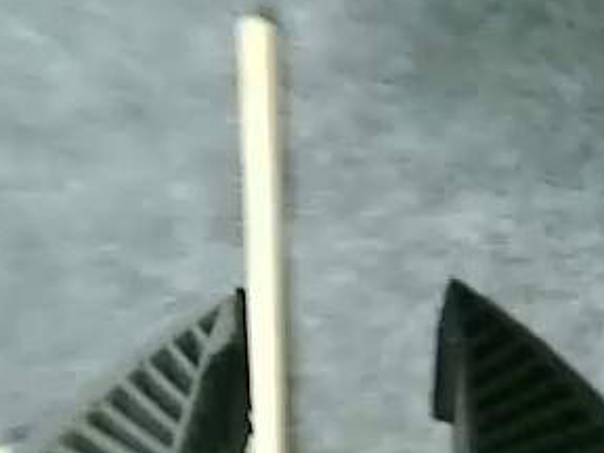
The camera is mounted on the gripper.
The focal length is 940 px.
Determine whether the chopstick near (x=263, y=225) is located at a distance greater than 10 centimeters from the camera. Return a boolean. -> true
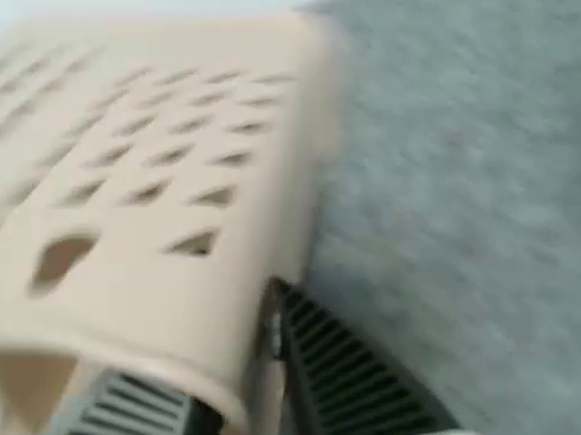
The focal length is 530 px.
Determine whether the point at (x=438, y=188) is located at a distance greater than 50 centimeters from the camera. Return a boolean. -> false
